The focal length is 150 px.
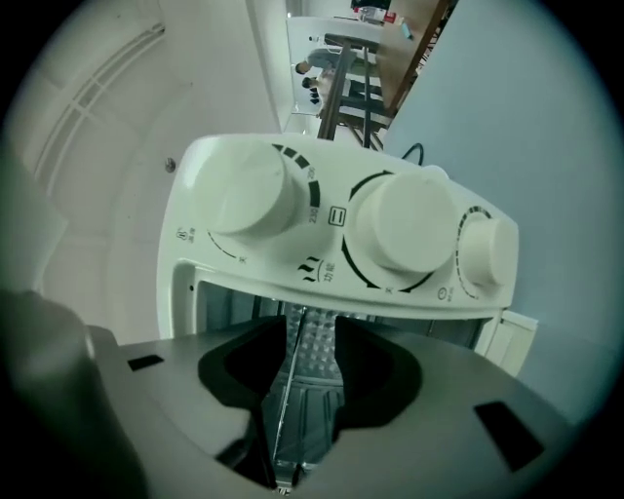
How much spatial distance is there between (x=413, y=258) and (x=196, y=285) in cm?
9.6

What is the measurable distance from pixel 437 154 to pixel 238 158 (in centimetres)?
31.8

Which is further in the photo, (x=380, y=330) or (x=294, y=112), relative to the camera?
(x=294, y=112)

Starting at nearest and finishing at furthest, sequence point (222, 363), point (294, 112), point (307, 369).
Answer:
point (222, 363)
point (307, 369)
point (294, 112)

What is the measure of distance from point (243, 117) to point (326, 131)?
9.368 feet

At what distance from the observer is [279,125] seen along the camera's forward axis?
252.3 cm

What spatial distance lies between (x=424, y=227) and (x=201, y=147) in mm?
107

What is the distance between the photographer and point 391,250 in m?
0.042

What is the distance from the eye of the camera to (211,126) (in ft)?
6.922

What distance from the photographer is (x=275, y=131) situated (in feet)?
8.553

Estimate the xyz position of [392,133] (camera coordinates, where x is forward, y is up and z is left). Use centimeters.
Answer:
(38.6, 38.6, -26.6)

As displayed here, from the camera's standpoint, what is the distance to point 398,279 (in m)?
0.056

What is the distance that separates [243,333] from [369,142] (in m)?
0.828

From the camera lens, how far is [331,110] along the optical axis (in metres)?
0.595

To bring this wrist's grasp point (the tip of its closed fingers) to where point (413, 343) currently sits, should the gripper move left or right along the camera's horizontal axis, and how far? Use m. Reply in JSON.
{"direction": "right", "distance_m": 0.052}

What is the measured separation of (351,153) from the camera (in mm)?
58

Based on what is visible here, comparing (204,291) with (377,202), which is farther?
(204,291)

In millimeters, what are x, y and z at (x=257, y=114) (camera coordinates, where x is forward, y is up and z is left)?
(2112, 2507, 1042)

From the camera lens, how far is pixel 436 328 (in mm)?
128

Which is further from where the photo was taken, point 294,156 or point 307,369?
point 307,369

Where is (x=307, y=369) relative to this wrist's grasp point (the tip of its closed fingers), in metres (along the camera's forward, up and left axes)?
(0.192, -0.246, 0.007)

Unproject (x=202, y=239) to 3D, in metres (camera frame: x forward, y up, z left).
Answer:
(0.057, 0.004, 0.049)

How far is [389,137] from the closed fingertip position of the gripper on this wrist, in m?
0.598

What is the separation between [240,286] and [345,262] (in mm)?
48

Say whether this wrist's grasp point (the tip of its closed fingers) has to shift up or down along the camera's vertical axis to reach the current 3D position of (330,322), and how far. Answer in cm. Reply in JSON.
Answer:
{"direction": "down", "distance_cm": 11.2}

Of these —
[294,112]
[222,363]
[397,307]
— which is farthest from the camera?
[294,112]

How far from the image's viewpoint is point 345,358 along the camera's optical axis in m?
0.089
